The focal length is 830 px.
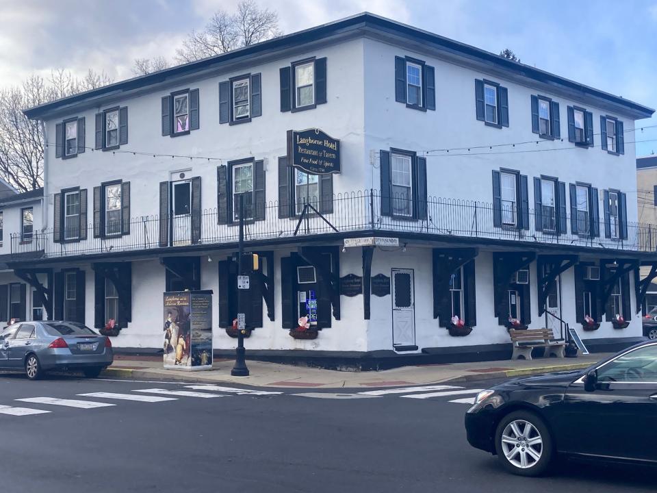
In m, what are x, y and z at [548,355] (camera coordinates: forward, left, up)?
(26.86, -7.10, -3.52)

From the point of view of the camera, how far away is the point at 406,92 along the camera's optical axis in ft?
77.1

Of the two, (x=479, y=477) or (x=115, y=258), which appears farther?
(x=115, y=258)

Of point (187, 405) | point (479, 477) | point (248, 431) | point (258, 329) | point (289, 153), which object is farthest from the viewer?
point (258, 329)

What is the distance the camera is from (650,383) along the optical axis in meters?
7.83

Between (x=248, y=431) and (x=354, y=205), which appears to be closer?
(x=248, y=431)

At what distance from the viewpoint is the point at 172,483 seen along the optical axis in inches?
328

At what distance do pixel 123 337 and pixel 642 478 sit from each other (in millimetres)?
22889

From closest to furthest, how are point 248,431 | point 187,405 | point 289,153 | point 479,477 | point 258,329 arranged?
point 479,477 → point 248,431 → point 187,405 → point 289,153 → point 258,329

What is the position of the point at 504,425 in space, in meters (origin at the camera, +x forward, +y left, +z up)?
(8.59, -1.82, -1.85)

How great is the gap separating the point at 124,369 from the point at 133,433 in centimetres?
1096

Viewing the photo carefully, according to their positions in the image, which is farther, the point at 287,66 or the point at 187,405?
the point at 287,66

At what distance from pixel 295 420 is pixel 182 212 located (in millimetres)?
15397

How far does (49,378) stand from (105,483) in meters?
13.8

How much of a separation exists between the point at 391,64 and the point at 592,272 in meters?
12.2

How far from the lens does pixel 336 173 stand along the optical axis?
22.4m

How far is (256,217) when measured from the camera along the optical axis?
80.7 ft

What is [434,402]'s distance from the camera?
15.1 meters

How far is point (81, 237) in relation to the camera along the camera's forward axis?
3023cm

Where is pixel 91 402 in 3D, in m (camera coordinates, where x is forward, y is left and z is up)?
(15.22, 4.34, -2.85)

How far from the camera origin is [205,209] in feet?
86.0

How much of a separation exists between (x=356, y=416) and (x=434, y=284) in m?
11.4

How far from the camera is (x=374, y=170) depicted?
22.4 m
